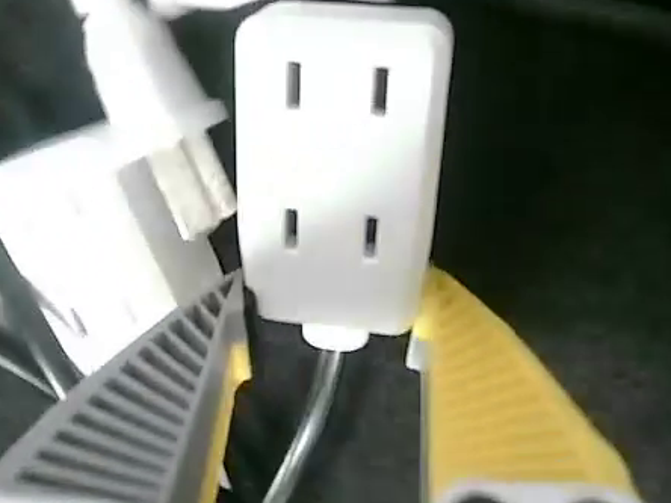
Input: If I put my fingers on the right side of the white outlet block at [340, 144], from the camera's view, are they between the white outlet block at [340, 144] and the white adapter?
Output: no
Input: If this photo were mirrored top-to-bottom, would the white outlet block at [340, 144] appear on the right or left of the white adapter?
Output: right
Input: If objects were handed over in order from the top of the image to the bottom, which of the white outlet block at [340, 144] or the white adapter would be handed over last?
Output: the white adapter
